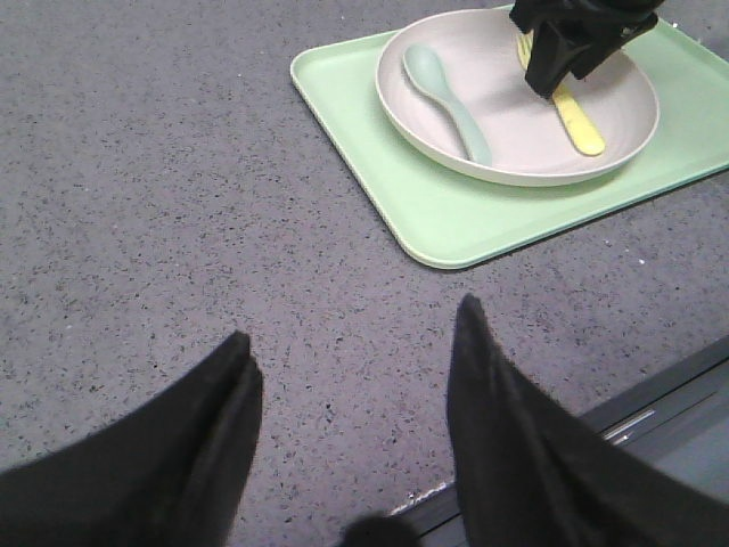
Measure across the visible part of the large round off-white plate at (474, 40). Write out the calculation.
Physical span ≈ 21.4 cm
Edge pixels: (382, 54), (641, 149)
Span in the image = √((641 − 382)² + (149 − 54)²) = 276 px
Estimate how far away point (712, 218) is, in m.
0.401
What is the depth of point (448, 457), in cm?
28.5
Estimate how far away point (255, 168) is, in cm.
41.8
